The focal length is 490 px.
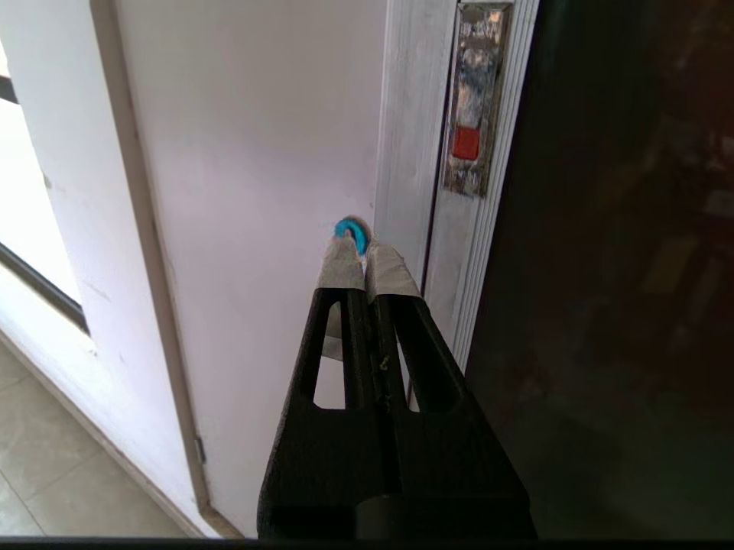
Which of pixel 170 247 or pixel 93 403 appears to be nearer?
pixel 170 247

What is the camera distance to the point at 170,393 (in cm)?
107.0

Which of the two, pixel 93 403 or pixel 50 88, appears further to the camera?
pixel 93 403

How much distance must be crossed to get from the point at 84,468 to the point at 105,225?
3.765 ft

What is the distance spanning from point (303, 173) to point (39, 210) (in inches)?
42.57

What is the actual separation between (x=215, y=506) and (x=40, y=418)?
3.096 ft

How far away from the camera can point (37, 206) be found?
129.7 centimetres

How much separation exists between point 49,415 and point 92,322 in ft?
2.88

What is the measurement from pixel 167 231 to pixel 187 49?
12.75 inches

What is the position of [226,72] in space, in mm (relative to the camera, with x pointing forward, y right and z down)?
(601, -175, -252)

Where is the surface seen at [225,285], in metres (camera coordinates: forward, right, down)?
(0.796, -0.232, 0.017)

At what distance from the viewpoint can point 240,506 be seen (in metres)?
1.17

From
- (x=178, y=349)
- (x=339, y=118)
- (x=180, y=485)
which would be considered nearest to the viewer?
(x=339, y=118)

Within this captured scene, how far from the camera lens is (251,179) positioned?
25.94 inches

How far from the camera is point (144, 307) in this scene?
0.95m

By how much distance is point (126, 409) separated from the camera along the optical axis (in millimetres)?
1308

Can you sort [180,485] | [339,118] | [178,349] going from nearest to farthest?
[339,118] < [178,349] < [180,485]

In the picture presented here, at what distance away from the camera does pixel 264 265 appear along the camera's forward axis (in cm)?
71.7

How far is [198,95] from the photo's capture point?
647mm

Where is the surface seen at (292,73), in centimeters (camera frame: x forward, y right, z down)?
(54.8, -8.4, -22.5)

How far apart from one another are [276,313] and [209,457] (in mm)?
613

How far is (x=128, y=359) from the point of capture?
1129 mm

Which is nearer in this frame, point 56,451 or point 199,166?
point 199,166
